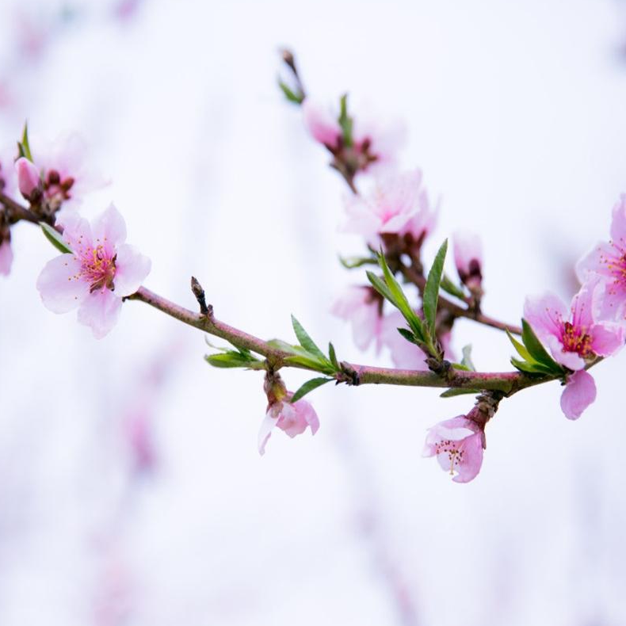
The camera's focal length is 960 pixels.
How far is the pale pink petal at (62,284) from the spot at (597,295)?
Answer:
12.9 centimetres
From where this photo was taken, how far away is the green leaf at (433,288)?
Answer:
22.3 centimetres
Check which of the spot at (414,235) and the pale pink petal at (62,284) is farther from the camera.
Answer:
The spot at (414,235)
